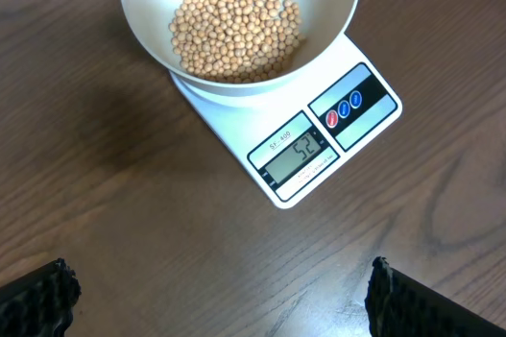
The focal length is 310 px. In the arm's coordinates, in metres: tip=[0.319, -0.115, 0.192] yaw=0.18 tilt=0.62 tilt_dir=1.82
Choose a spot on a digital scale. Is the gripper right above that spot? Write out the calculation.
Digital scale: at (293, 130)
Going straight down, the gripper lands at: (233, 242)
Error right in the image: about 0.055 m
Error up in the image: about 0.103 m
Image right, in the arm's axes = (cos(yaw), sin(yaw)) = (cos(0.18), sin(0.18)) = (0.984, 0.179)
Image up, in the arm's axes = (-sin(yaw), cos(yaw)) = (-0.179, 0.984)
Move = error right * image right + error up * image up = 0.055 * (0.984, 0.179) + 0.103 * (-0.179, 0.984) = (0.036, 0.111) m
New position = tip + move = (0.319, -0.115) + (0.036, 0.111) = (0.355, -0.004) m
Distance to move = sqrt(0.036^2 + 0.111^2) = 0.117 m
Lined up (within 0.02 m)? 0.117 >= 0.02, so no
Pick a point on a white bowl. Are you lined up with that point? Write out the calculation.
White bowl: at (327, 19)
Going straight down, the gripper lands at: (233, 242)
Error right in the image: about 0.074 m
Error up in the image: about 0.174 m
Image right, in the arm's axes = (cos(yaw), sin(yaw)) = (cos(0.18), sin(0.18)) = (0.984, 0.179)
Image up, in the arm's axes = (-sin(yaw), cos(yaw)) = (-0.179, 0.984)
Move = error right * image right + error up * image up = 0.074 * (0.984, 0.179) + 0.174 * (-0.179, 0.984) = (0.042, 0.184) m
New position = tip + move = (0.319, -0.115) + (0.042, 0.184) = (0.361, 0.069) m
Distance to move = sqrt(0.042^2 + 0.184^2) = 0.189 m
Lined up (within 0.02 m)? 0.189 >= 0.02, so no
